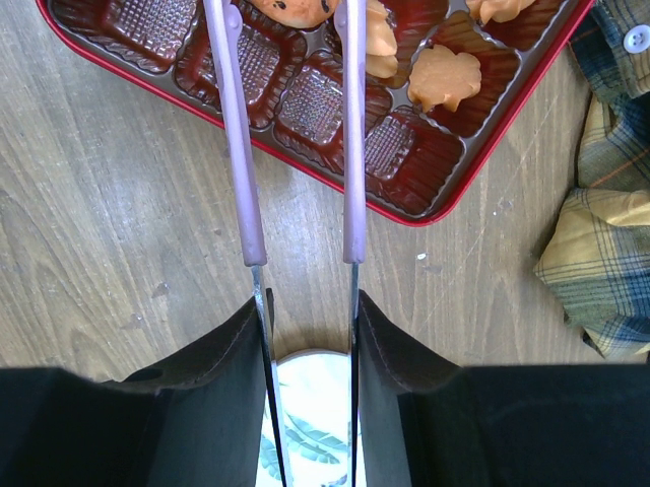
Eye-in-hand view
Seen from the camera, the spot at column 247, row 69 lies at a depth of 0.197 metres.
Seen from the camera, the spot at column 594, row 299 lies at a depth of 0.245 metres.
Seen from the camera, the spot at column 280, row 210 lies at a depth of 0.234 metres.
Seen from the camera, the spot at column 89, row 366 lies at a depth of 0.246 metres.
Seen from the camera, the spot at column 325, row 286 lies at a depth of 0.260 metres.
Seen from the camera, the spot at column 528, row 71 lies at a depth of 0.176 metres.
